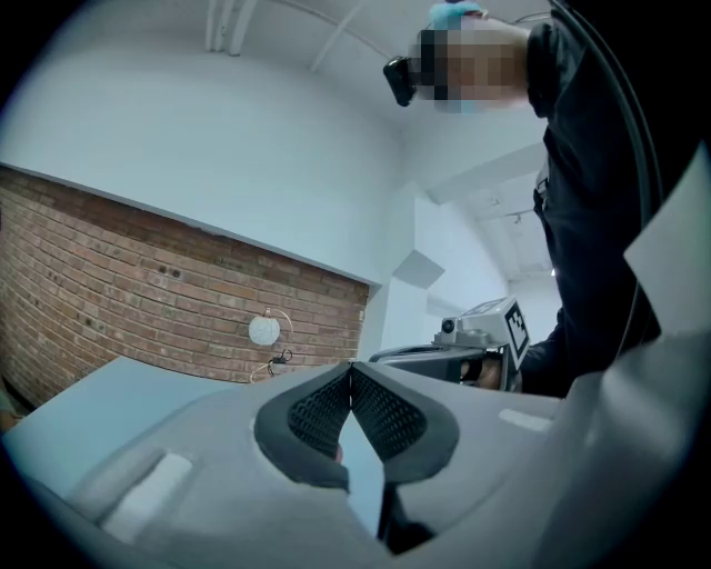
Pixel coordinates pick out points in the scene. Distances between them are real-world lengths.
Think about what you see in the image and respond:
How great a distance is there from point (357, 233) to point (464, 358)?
92.6cm

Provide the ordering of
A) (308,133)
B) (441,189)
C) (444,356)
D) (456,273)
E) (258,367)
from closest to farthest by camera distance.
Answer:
1. (444,356)
2. (258,367)
3. (308,133)
4. (441,189)
5. (456,273)

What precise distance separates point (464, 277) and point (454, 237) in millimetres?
530

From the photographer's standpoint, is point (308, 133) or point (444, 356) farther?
point (308, 133)

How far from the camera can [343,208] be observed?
937 millimetres

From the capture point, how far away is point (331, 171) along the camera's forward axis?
90.8cm

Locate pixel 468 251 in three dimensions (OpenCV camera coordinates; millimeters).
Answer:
(1658, -438, 2064)

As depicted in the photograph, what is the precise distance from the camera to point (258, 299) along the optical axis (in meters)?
0.77

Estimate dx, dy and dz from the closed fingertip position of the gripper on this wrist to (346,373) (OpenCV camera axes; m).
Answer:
(-0.011, 0.002, -0.016)

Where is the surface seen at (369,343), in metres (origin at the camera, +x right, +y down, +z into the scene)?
(0.116, 0.389, 1.016)

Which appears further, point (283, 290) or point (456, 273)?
point (456, 273)

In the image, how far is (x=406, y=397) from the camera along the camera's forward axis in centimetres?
6.1

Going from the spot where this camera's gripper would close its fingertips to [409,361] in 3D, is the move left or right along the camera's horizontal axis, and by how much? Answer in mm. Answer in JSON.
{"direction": "right", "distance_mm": 38}

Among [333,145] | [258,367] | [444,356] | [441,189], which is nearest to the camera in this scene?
[444,356]

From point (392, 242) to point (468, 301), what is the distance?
5.277ft

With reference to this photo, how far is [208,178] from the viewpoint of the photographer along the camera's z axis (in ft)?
1.75

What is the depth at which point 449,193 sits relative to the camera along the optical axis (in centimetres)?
105.6

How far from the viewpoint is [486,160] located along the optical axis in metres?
0.72

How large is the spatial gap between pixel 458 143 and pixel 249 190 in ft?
4.62

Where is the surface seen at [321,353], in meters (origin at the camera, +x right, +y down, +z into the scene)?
(-0.173, 0.422, 0.935)

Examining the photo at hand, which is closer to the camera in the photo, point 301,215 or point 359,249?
point 301,215

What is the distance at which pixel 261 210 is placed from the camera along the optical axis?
0.68m

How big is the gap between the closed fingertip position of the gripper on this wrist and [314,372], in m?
0.04

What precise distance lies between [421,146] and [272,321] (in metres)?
1.79

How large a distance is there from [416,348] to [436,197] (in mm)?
1328

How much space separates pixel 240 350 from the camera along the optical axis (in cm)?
69.6

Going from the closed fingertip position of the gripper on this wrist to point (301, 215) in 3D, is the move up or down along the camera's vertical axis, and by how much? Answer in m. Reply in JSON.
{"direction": "up", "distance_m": 0.393}
